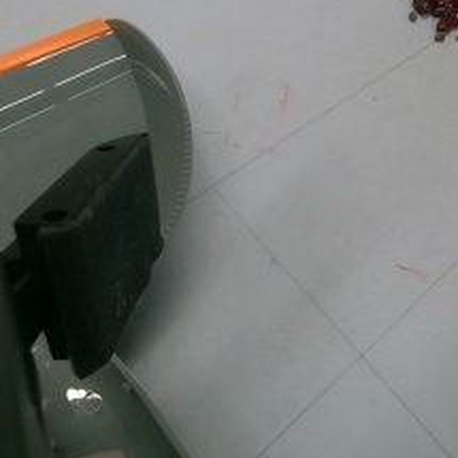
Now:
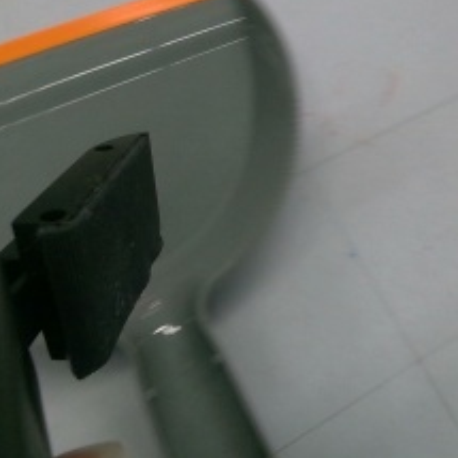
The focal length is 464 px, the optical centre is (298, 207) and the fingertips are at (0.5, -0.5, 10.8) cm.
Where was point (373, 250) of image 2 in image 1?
[294, 253]
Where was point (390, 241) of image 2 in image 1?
[310, 241]
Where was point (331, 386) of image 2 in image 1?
[273, 402]
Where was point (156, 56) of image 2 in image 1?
[50, 95]
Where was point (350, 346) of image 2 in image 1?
[286, 355]
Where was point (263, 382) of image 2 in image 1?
[195, 412]
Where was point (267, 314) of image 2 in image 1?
[191, 338]
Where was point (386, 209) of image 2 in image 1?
[301, 211]
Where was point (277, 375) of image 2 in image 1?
[211, 402]
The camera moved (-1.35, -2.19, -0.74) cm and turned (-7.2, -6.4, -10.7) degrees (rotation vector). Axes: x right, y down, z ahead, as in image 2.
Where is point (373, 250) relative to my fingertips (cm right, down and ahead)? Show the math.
Same point in image 1: (294, 253)
Lens distortion: small
Without the rotation = (294, 253) rotated by (7.2, 6.4, 10.7) degrees = (343, 198)
Shift in y = 198 - 250 = -52 px
Pixels from centre = 198 - 207 = -9 px
Depth = (focal length * move down - pixels from centre * move ahead) / shift = (464 * (-2.19) - (-9) * (-0.74)) / (-52) = (-1016.16 - 6.66) / (-52) = -1022.82 / (-52) = 19.7 cm
Right of the camera = (x - centre x) * depth / focal length = (373 - 298) * 19.7 / 464 = 3.2 cm
Down from the camera = (y - centre y) * depth / focal length = (250 - 207) * 19.7 / 464 = 1.8 cm
From the fingertips = (right, down, depth) - fingertips = (3.2, 1.8, 19.7) - (0.5, -0.5, 10.8) = (2.7, 2.3, 8.9) cm
Between the fingers? no
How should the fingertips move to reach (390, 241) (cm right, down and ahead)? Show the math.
Same point in image 1: (310, 241)
Lens distortion: small
Without the rotation = (310, 241) rotated by (7.2, 6.4, 10.7) degrees = (361, 189)
Shift in y = 189 - 241 = -52 px
Pixels from centre = 189 - 207 = -18 px
Depth = (focal length * move down - pixels from centre * move ahead) / shift = (464 * (-2.19) - (-18) * (-0.74)) / (-52) = (-1016.16 - 13.32) / (-52) = -1029.48 / (-52) = 19.8 cm
Right of the camera = (x - centre x) * depth / focal length = (390 - 298) * 19.8 / 464 = 3.9 cm
Down from the camera = (y - centre y) * depth / focal length = (241 - 207) * 19.8 / 464 = 1.5 cm
From the fingertips = (right, down, depth) - fingertips = (3.9, 1.5, 19.8) - (0.5, -0.5, 10.8) = (3.4, 2.0, 9.0) cm
Between the fingers? no
